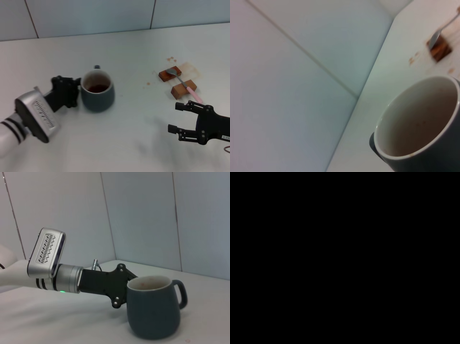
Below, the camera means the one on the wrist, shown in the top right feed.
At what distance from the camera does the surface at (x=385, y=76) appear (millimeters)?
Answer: 507
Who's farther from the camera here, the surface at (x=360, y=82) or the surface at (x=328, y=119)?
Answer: surface at (x=360, y=82)
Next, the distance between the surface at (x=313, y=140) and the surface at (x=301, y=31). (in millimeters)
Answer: 248
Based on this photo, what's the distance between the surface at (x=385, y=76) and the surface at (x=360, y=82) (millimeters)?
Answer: 68
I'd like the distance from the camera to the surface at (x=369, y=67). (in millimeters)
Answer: 589
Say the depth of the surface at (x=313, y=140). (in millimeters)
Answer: 422
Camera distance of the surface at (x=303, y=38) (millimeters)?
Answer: 499
